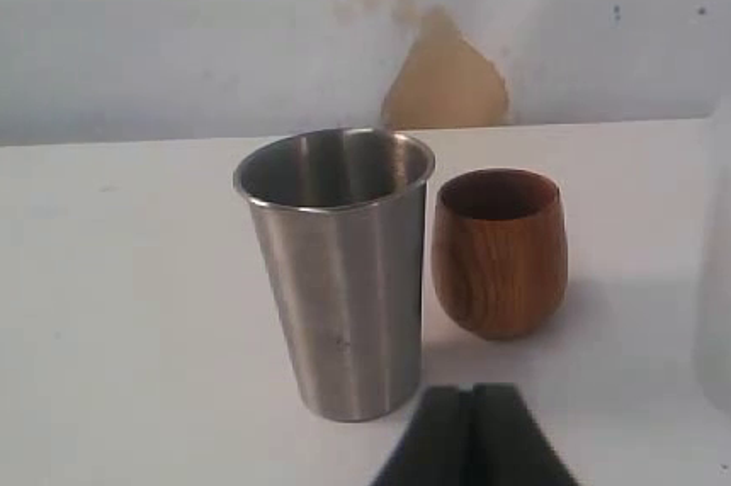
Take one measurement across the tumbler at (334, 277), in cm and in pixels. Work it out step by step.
Physical size: about 14.1 cm
Edge pixels: (334, 129), (334, 420)
Apparent size = 420 - 129 = 291 px
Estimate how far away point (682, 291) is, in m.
0.504
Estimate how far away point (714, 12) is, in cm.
71.6
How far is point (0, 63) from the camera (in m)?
0.720
